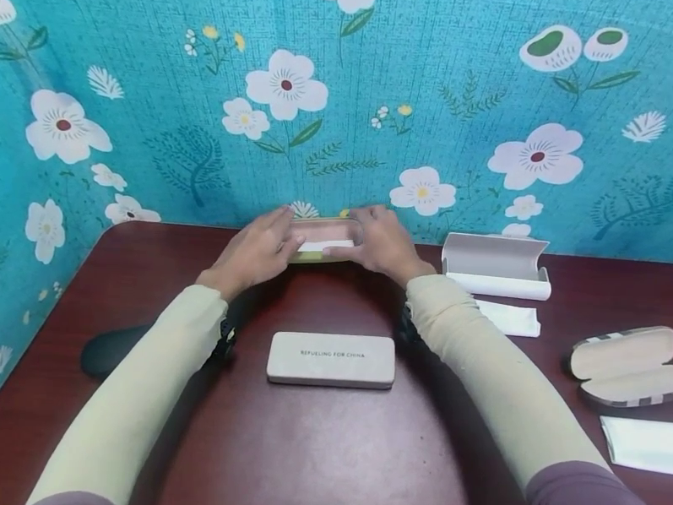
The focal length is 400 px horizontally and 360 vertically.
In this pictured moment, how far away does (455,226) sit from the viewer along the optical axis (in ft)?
2.049

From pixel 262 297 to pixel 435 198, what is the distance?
0.303 metres

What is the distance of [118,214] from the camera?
2.291ft

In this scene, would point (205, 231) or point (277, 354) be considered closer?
point (277, 354)

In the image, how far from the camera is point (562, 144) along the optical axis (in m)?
0.480

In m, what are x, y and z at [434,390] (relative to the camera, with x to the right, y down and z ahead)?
(0.129, 0.200, 0.517)

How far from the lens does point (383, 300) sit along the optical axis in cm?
60.8

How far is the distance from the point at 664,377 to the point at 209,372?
0.582 meters

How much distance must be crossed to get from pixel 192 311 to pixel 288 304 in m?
0.198

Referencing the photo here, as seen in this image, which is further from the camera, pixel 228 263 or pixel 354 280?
pixel 354 280

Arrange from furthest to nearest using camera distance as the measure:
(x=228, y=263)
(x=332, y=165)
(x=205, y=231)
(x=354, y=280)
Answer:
(x=205, y=231) > (x=354, y=280) > (x=332, y=165) > (x=228, y=263)

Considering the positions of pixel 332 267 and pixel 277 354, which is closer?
pixel 277 354

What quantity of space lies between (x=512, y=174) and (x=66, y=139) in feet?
2.016

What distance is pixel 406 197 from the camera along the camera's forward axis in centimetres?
59.1

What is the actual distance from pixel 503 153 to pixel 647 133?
154 millimetres

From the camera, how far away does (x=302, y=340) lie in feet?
1.695

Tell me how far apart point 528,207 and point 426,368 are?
0.984ft

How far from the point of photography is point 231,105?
48.1 centimetres

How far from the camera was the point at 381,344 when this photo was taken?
0.513 metres

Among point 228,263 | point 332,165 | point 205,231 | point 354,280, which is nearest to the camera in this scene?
point 228,263

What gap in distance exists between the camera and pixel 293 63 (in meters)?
0.436

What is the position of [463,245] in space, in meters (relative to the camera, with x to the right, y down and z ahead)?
(0.206, -0.012, 0.635)

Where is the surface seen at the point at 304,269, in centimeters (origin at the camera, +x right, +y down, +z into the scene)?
(-4.9, 3.0, 62.1)
